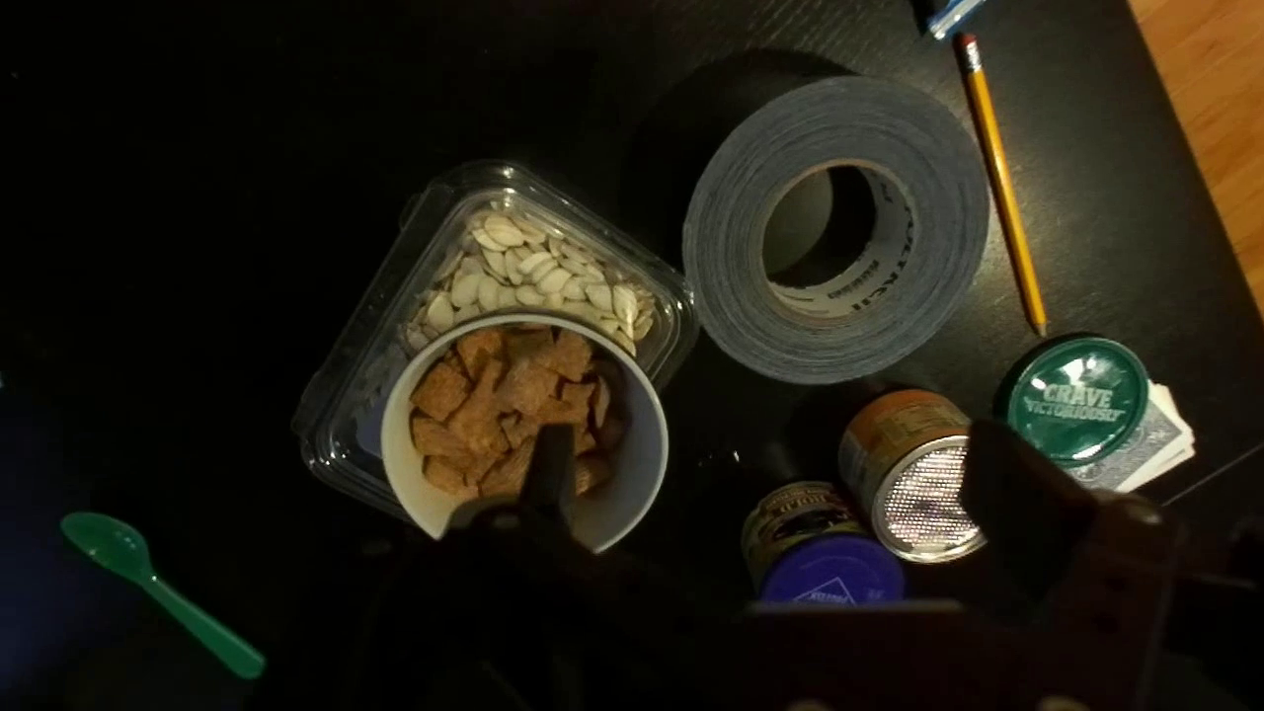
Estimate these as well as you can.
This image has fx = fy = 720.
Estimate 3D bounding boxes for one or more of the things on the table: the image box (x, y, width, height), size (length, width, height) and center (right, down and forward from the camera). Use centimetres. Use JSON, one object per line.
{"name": "gray duct tape roll", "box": [682, 77, 306, 307], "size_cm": [15.0, 14.9, 5.1], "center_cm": [9.9, -6.5, 38.0]}

